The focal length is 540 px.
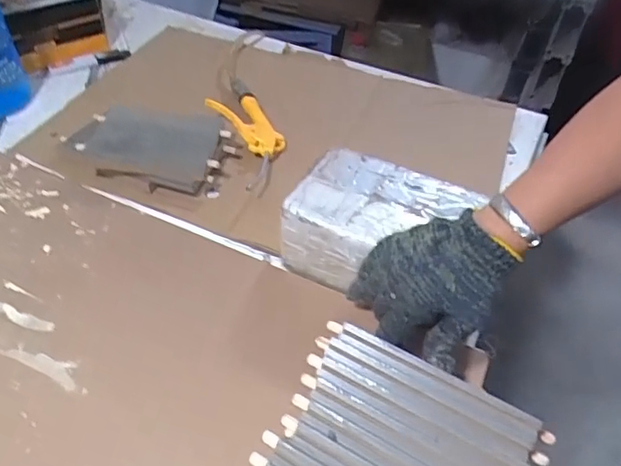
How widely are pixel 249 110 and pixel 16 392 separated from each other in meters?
0.498

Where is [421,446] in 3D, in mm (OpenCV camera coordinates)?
(73, 141, 355)

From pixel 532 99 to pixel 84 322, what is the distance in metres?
1.605

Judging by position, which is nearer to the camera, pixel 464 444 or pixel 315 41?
pixel 464 444

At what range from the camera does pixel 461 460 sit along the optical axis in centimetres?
34.8

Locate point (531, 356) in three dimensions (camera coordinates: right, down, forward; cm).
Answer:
(77.5, 43.4, 189.3)

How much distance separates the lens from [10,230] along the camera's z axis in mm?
626

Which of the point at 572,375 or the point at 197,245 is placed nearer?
the point at 197,245

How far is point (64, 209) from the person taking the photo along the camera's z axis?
651 millimetres

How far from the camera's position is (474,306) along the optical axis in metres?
0.443

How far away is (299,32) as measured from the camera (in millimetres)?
1962

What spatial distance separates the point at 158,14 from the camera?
1.086 meters

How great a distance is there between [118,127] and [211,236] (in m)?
0.206

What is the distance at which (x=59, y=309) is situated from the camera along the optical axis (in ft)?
1.805

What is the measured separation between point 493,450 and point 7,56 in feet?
2.578

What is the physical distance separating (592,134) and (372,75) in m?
0.639

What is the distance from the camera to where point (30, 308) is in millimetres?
550

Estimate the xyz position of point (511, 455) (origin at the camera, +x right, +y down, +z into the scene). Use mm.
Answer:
(132, 145, 353)

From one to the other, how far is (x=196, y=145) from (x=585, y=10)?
1.066 m

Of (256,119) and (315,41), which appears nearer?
(256,119)

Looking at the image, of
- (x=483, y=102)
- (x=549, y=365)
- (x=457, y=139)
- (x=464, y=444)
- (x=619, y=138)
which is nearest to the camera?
(x=464, y=444)

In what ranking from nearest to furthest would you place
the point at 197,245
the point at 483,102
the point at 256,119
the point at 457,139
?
the point at 197,245 → the point at 256,119 → the point at 483,102 → the point at 457,139

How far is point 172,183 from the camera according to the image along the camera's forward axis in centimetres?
68.8
